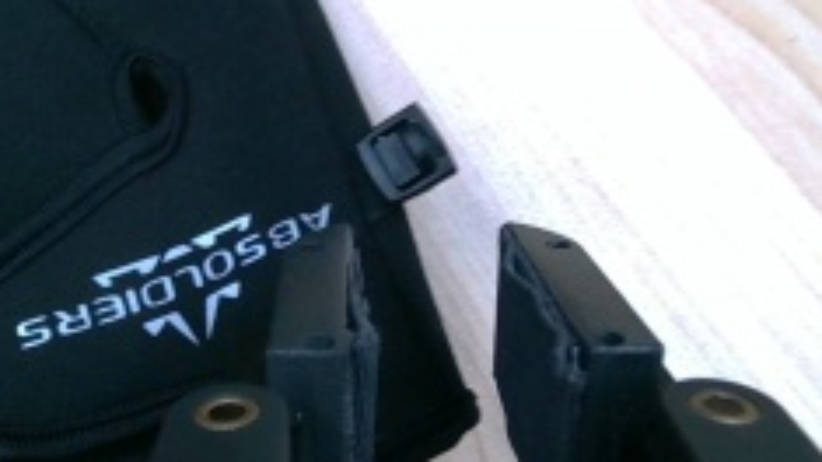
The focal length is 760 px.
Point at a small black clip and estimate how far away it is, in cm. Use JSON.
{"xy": [404, 152], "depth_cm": 11.5}
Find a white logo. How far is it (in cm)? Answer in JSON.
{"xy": [187, 271], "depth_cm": 11.0}
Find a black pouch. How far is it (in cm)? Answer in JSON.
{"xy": [36, 92], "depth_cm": 13.3}
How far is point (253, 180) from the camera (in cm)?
12.9
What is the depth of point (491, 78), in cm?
16.5
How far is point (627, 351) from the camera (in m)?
0.07
